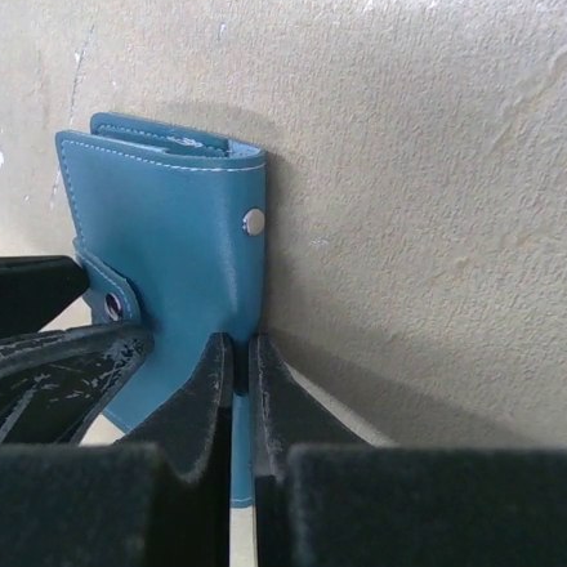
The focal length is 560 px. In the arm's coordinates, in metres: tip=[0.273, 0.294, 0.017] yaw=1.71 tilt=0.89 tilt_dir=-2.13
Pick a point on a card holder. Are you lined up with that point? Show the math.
Card holder: pixel (168, 224)
Going straight down, the gripper lands at: (262, 333)
Gap right in the picture ≈ -0.019 m
Gap up in the picture ≈ 0.030 m
Picture right, in the arm's axes = (cos(yaw), sin(yaw)) = (cos(1.71), sin(1.71)) = (-0.139, 0.990)
Picture up, in the arm's axes = (-sin(yaw), cos(yaw)) = (-0.990, -0.139)
Move = gap right · picture right + gap up · picture up = -0.019 · (-0.139, 0.990) + 0.030 · (-0.990, -0.139) = (-0.027, -0.023) m
New position = tip + move = (0.273, 0.294) + (-0.027, -0.023) = (0.246, 0.271) m
Length of the move = √((-0.027)² + (-0.023)²) = 0.035 m
Lined up (within 0.02 m)? 0.035 ≥ 0.02, so no
